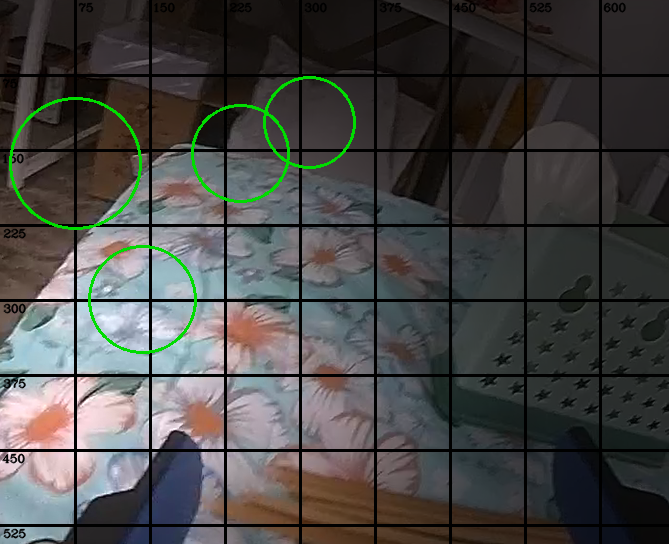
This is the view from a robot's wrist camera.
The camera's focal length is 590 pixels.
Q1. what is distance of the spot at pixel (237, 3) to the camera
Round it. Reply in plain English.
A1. It's roughly 213cm from the lens.

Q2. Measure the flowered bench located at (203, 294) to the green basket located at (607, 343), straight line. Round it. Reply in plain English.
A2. I'd say 23cm.

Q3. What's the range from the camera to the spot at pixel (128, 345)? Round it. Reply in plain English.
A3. That's 29cm.

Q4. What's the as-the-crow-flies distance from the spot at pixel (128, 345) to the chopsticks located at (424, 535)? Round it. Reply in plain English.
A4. Estimated: 17cm.

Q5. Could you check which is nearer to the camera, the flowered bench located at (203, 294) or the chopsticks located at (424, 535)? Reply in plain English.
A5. The chopsticks is in front.

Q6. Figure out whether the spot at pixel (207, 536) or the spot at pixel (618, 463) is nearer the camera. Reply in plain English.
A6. The spot at pixel (207, 536), it seems.

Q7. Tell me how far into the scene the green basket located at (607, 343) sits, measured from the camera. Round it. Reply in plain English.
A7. I'd estimate 31cm.

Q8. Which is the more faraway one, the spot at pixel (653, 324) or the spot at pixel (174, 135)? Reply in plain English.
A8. The spot at pixel (174, 135) lies farther out.

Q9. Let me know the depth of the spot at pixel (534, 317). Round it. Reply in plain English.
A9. Around 30cm.

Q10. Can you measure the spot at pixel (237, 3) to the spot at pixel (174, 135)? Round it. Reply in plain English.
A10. My estimate is 106cm.

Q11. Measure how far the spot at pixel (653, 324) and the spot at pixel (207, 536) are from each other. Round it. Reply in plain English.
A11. It's about 26cm.

